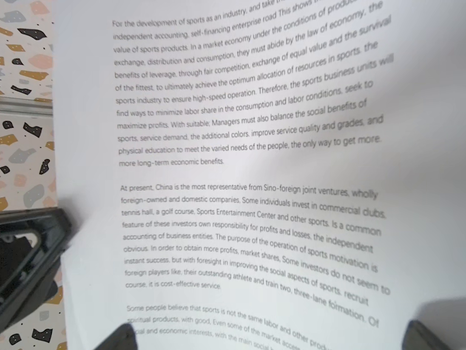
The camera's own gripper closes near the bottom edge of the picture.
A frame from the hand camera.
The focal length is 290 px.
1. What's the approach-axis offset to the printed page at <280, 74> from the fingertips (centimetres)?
7.8cm
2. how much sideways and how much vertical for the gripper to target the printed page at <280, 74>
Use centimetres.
0.6cm right / 6.6cm up
